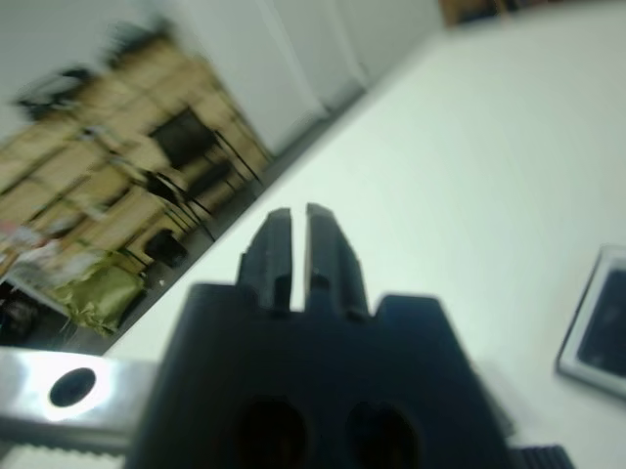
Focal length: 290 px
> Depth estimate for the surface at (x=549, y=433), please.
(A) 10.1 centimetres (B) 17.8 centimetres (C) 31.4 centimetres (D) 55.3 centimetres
(B) 17.8 centimetres
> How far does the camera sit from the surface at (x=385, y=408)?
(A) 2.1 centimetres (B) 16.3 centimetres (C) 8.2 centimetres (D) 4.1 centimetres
(D) 4.1 centimetres
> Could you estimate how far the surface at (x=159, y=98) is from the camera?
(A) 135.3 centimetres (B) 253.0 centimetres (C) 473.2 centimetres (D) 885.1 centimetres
(B) 253.0 centimetres
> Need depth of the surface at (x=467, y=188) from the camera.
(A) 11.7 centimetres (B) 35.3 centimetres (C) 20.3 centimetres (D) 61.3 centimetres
(B) 35.3 centimetres
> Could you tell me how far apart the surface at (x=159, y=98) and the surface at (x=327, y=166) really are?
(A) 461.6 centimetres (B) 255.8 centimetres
(B) 255.8 centimetres
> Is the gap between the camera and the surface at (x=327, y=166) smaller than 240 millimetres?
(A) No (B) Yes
(A) No
